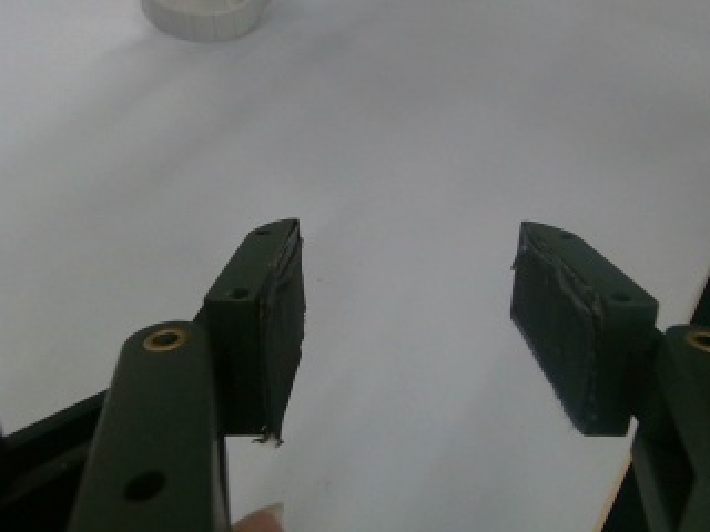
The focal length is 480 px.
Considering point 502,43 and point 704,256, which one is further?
point 502,43

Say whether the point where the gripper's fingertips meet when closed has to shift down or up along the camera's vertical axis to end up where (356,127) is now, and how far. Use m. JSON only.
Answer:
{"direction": "up", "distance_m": 0.061}

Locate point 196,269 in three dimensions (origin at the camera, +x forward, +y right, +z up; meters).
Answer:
(0.189, -0.061, -0.001)

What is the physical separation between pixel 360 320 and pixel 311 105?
108 millimetres

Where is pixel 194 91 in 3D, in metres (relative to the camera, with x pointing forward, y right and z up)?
(0.224, -0.073, 0.080)

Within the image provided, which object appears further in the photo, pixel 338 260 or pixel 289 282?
pixel 338 260

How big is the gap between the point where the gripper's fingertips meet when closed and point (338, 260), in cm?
9.3

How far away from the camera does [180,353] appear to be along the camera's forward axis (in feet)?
0.247

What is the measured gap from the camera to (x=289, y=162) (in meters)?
0.215

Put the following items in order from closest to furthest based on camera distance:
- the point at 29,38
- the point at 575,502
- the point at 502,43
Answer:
the point at 575,502, the point at 29,38, the point at 502,43

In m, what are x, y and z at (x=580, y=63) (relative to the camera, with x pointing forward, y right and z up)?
(0.273, 0.131, 0.119)

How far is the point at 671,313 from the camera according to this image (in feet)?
0.695

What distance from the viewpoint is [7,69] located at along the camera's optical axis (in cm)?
21.4

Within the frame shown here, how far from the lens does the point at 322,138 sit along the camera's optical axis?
223 millimetres

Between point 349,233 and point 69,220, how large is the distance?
0.108 meters

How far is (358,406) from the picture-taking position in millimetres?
175

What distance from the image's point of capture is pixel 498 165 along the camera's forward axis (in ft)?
0.762

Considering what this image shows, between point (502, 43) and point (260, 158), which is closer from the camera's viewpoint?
point (260, 158)

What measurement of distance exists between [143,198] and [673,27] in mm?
337

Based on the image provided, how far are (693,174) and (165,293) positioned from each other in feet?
0.884

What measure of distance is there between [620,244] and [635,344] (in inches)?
6.65

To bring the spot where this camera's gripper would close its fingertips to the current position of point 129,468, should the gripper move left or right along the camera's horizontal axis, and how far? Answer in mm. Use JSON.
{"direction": "left", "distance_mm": 36}

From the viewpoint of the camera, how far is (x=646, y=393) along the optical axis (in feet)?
0.246

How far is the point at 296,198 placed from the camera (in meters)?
0.208

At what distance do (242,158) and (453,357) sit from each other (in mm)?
123

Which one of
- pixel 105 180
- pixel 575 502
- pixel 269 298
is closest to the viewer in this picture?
pixel 269 298

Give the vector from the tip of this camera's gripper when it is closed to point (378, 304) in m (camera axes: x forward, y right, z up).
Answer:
(0.086, -0.001, -0.020)
